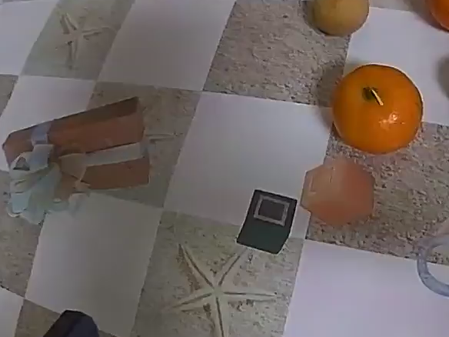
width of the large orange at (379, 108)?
Looks like 36 mm.
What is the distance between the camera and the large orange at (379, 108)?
It's roughly 178 mm from the lens.
